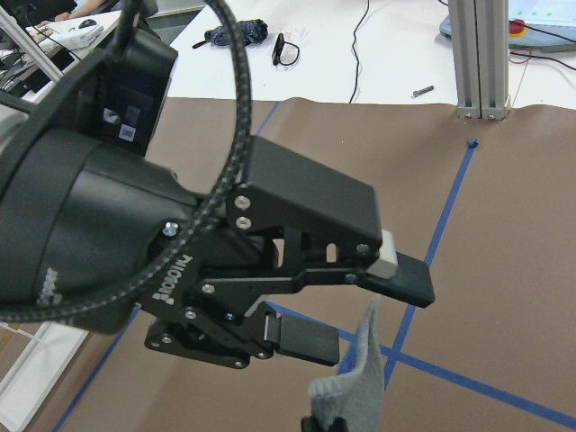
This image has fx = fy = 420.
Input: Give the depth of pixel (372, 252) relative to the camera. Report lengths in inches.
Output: 6.7 inches
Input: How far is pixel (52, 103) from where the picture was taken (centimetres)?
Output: 15.8 centimetres
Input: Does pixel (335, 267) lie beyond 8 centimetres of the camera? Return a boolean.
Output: true
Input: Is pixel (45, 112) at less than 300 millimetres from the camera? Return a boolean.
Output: true
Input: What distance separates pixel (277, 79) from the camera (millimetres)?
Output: 1114 millimetres
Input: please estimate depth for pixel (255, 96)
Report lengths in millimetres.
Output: 1106 millimetres
